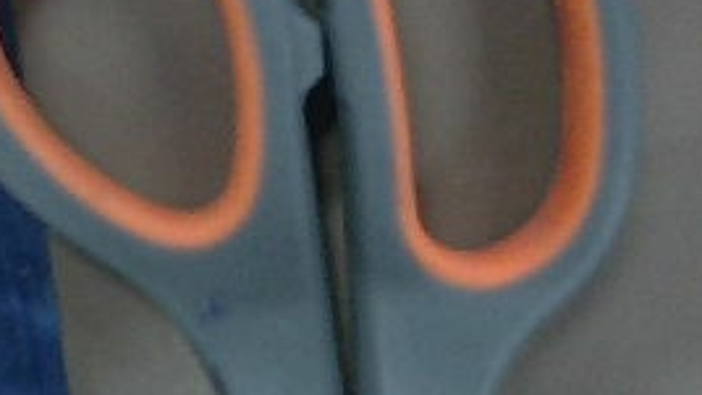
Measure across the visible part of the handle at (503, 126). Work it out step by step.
True size: about 3.5 cm
Edges: (346, 148), (634, 108)
Apparent size = sqrt((634 - 346)^2 + (148 - 108)^2) = 291 px
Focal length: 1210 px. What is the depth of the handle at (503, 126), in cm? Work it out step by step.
Depth = focal length * true size / apparent size = 1210 * 3.5 / 291 = 14.6 cm
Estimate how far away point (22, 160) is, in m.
0.138
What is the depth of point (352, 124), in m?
0.141
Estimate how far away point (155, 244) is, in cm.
13.8
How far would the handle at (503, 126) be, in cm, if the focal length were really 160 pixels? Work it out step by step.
Depth = focal length * true size / apparent size = 160 * 3.5 / 291 = 1.9 cm
